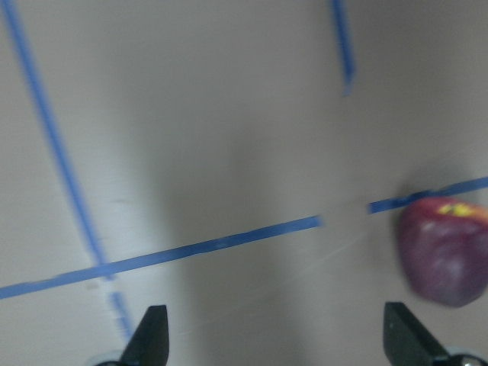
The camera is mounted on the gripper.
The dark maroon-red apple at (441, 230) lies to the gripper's right.
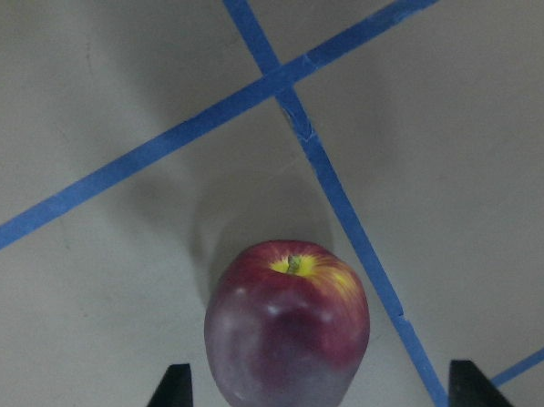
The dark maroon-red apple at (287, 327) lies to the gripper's left.
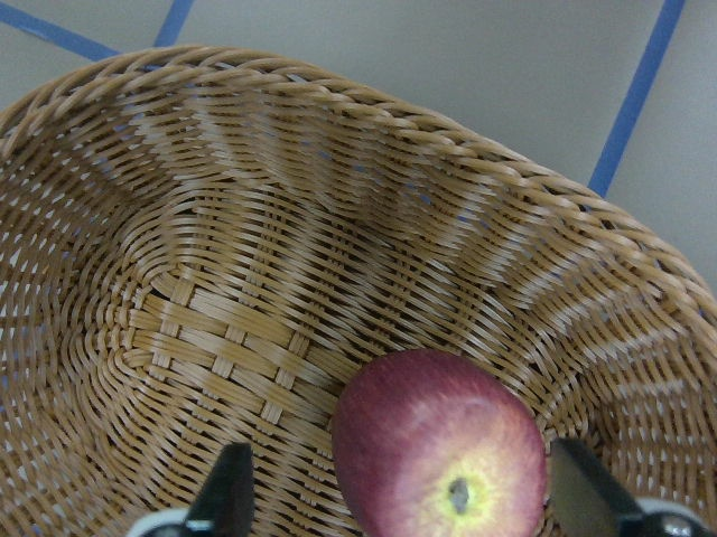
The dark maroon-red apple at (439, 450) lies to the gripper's right.
